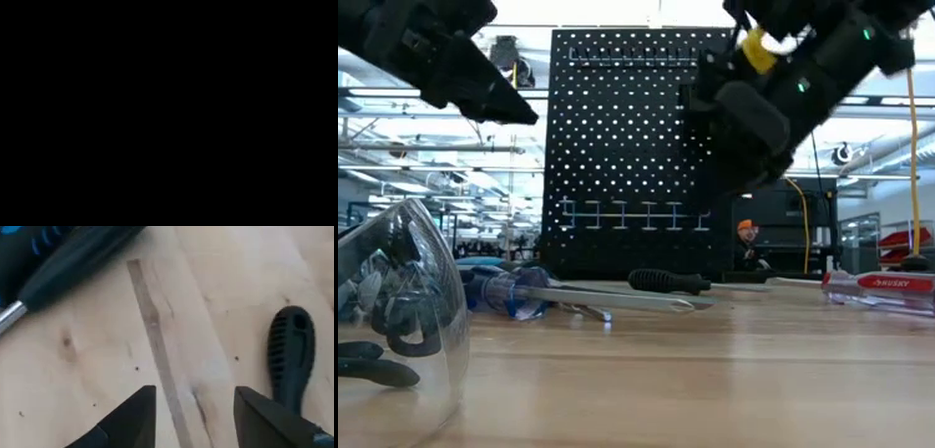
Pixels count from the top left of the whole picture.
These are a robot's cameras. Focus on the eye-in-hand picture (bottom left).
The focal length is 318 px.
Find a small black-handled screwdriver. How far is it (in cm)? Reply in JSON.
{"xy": [290, 355], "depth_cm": 18.1}
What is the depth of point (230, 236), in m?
0.245
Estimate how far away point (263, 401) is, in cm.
9.2
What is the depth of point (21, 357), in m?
0.192
